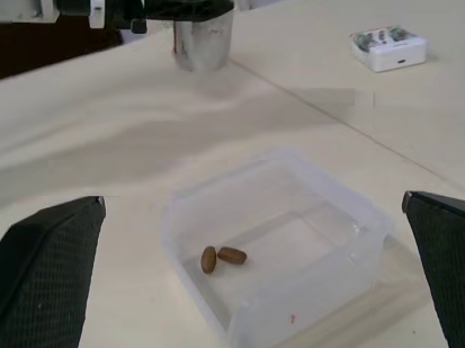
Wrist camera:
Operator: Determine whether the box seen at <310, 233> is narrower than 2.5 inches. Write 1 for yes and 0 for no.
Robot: 0
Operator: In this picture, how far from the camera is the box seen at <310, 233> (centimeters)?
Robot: 29.1 centimeters
